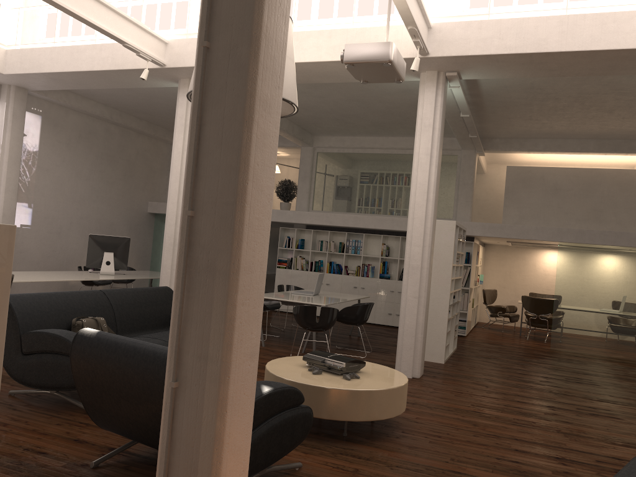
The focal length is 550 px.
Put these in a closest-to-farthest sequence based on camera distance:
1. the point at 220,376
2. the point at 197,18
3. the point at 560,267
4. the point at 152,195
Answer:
the point at 220,376
the point at 197,18
the point at 560,267
the point at 152,195

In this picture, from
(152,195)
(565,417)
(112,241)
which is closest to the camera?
(565,417)

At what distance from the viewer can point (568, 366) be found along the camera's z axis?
37.2 ft

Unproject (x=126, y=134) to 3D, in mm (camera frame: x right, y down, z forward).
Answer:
(-5691, -3090, 16359)

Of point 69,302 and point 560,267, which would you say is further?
point 560,267

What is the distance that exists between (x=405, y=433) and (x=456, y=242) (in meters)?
5.65

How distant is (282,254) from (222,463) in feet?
44.8

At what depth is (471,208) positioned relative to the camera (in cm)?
1492

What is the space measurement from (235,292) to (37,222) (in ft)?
41.0

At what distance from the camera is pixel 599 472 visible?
17.6ft

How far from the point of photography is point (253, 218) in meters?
3.10

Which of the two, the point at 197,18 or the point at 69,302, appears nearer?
the point at 69,302

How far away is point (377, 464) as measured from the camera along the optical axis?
509 centimetres

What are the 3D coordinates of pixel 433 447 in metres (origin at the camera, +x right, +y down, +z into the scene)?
(1.19, 2.16, 5.68)

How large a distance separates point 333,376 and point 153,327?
3316 millimetres

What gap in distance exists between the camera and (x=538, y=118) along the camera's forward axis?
1250cm

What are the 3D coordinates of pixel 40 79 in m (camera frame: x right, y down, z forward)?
(-5.88, -3.37, 11.64)

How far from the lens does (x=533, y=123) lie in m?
13.0

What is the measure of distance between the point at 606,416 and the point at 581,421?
0.64 m

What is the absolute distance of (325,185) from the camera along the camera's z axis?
16594mm

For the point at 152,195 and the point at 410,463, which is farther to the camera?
the point at 152,195

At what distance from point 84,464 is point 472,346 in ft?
32.7

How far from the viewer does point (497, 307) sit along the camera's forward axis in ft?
53.4
